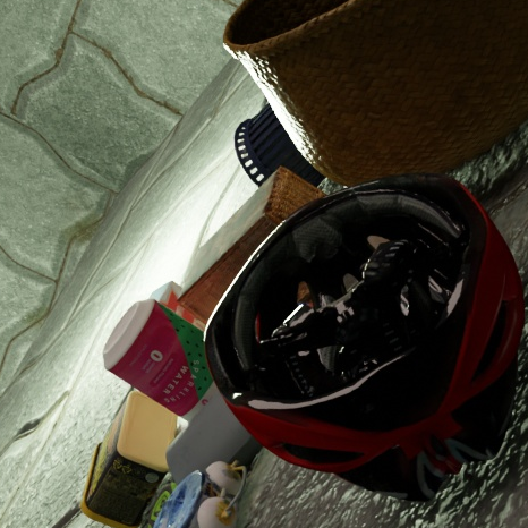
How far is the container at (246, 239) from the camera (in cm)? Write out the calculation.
Edges: (302, 178), (182, 306)
Real size ≈ 20.1 cm
Size in pixels = √((302 − 182)² + (306 − 178)²) = 175 px
Focal length ≈ 1040 px
Distance from the camera = focal length × real size ÷ size in pixels = 1040 × 20.1 ÷ 175 = 119.5 cm
